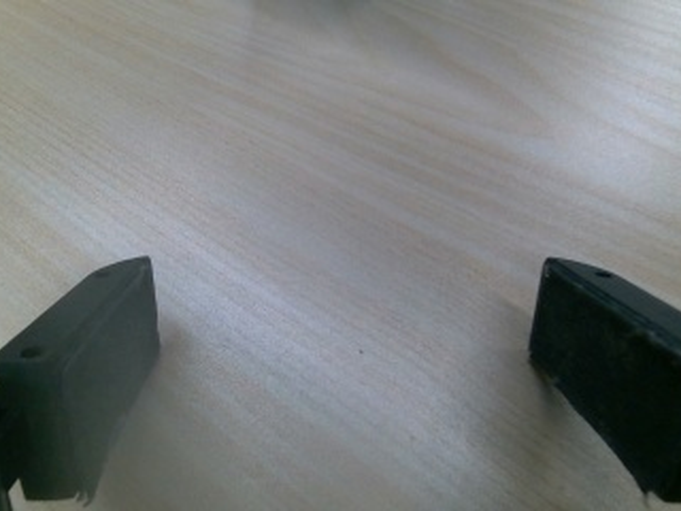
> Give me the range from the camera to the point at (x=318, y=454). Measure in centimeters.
The point at (x=318, y=454) sits about 9.1 centimeters away.
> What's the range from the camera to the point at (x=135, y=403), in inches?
3.7 inches or so.
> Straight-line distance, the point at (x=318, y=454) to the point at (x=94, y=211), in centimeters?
Roughly 8.1 centimeters.
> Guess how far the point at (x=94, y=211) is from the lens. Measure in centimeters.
The point at (x=94, y=211) sits about 11.4 centimeters away.
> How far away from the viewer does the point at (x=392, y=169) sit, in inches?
It's roughly 5.0 inches from the lens.
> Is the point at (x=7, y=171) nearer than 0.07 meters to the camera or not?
Nope.
